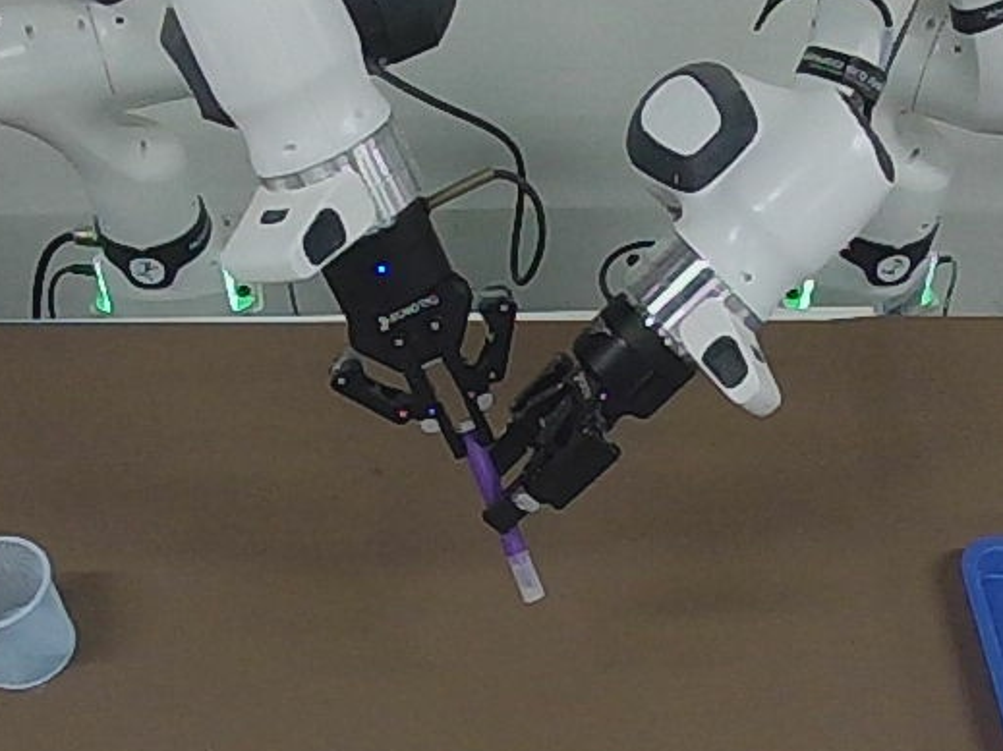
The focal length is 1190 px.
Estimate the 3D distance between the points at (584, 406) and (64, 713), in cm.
51.2
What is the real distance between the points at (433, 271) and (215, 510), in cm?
46.2
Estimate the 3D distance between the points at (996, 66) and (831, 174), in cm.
51.0
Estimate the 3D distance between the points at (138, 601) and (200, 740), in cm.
15.4
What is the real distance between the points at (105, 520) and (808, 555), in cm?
64.3
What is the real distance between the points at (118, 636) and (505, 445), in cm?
40.7
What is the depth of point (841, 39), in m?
0.853
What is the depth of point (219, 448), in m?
1.136
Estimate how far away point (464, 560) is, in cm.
107.1
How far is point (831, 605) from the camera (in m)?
1.048
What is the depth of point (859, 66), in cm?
84.6
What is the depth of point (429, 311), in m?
0.750
